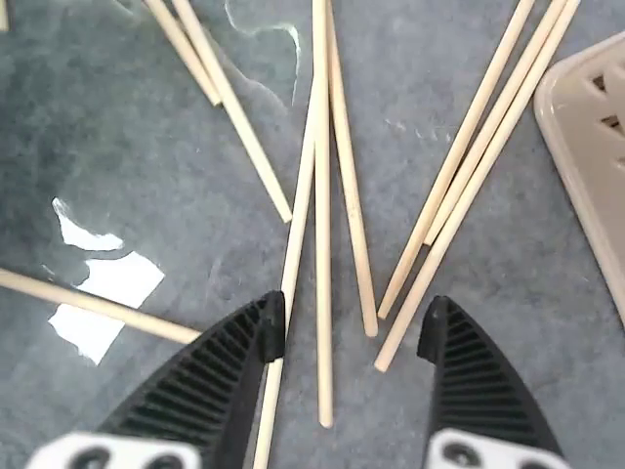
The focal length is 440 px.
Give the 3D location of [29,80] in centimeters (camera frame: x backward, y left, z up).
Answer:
(-17.3, 11.5, 6.1)

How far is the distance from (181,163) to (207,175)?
0.037 ft

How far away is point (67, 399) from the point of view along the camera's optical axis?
0.179m

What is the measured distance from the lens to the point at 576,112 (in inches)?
6.83

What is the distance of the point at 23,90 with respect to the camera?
0.173 meters

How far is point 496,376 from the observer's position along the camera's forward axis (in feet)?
0.312

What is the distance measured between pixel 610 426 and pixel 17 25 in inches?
12.10

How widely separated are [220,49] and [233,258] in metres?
0.085

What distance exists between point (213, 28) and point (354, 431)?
0.588ft

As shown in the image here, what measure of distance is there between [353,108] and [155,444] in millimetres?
148

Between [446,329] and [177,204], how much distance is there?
0.119 metres

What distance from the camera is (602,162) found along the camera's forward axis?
17.3 centimetres

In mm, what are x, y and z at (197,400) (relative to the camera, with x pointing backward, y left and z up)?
(-89, 25, -33)

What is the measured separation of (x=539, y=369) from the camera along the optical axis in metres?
0.199

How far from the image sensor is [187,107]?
17.9 cm

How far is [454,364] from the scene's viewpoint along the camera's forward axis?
0.327ft

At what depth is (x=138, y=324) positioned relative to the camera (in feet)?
0.583

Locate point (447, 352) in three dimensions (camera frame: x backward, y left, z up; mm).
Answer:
(-104, -30, -28)
